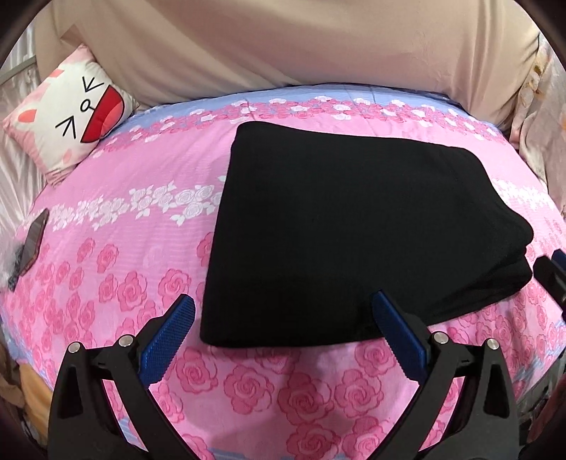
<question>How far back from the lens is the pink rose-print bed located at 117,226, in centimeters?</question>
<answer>21.2</answer>
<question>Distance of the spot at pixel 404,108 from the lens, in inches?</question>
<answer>15.4</answer>
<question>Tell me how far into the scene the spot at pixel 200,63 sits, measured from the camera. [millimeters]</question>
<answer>387</answer>
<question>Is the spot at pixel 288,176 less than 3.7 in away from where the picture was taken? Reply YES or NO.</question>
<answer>NO</answer>
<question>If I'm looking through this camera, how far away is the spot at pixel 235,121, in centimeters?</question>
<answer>36.4</answer>
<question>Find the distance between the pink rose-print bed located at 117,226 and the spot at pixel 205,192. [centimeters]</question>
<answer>12.5</answer>
